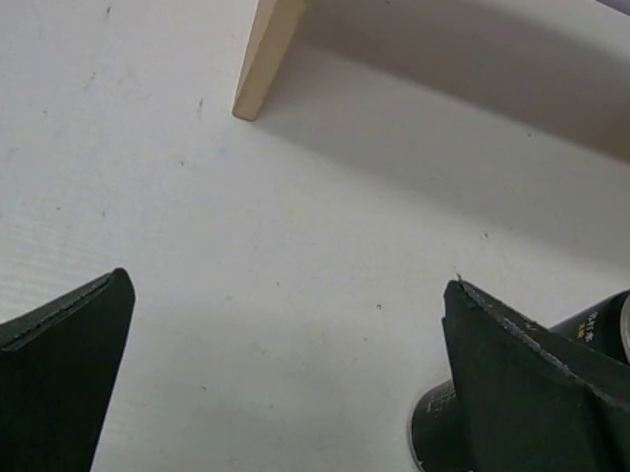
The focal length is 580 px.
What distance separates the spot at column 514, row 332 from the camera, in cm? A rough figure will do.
~11cm
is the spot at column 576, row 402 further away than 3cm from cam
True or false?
True
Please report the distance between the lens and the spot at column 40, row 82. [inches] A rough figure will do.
~12in
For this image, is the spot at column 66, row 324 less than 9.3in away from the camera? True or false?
True
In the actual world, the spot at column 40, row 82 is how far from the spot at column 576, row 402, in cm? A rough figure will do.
~32cm
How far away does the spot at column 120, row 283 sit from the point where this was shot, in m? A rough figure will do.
~0.14m
